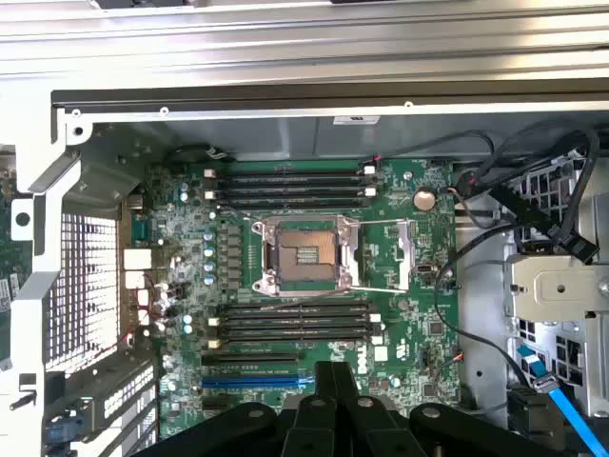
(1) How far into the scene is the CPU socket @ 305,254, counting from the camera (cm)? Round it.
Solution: Approximately 36 cm.
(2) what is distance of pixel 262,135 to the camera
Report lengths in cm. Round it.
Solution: Approximately 28 cm.
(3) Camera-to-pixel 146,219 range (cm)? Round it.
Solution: Approximately 36 cm.
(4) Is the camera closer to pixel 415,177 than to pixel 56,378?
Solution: No.
